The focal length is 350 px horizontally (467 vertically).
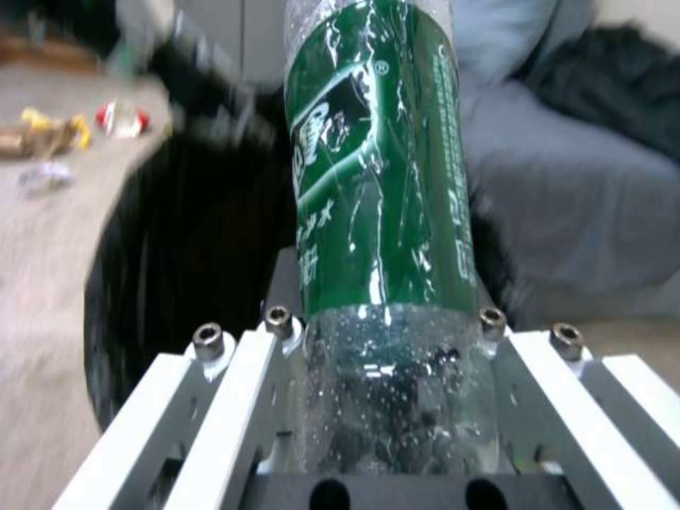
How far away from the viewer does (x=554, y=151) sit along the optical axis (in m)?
0.567

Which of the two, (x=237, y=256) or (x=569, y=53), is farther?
(x=569, y=53)

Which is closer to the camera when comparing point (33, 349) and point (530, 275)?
point (33, 349)

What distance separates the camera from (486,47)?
108.8 centimetres

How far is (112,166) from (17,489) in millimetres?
764

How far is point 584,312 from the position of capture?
758 mm

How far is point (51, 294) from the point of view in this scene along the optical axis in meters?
0.599

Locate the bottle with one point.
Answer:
(380, 178)

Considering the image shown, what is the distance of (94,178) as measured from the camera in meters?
0.915

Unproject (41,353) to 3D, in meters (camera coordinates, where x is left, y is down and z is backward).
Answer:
(0.450, 0.106, -0.515)

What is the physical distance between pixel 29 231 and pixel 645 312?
1398 mm

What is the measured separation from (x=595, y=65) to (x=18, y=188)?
145.3cm

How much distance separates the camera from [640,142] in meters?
0.694

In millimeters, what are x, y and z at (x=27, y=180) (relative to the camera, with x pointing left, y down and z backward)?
(784, -148, -857)

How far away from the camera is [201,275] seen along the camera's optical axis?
0.947 ft

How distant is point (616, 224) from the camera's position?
0.614 metres

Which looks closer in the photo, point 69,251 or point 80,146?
point 69,251

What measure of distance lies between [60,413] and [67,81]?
3.665ft
